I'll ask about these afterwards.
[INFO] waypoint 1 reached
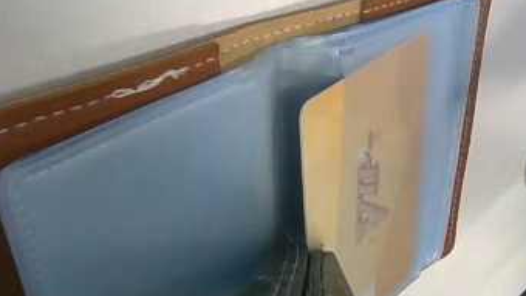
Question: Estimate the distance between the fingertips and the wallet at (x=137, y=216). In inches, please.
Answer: Approx. 2.0 inches.

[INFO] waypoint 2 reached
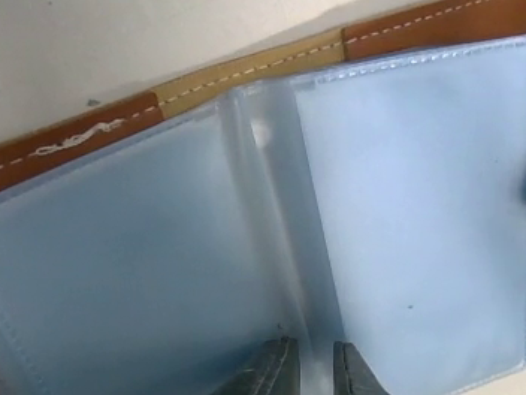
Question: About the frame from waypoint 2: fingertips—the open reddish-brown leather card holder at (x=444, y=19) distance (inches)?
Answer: Approx. 3.5 inches.

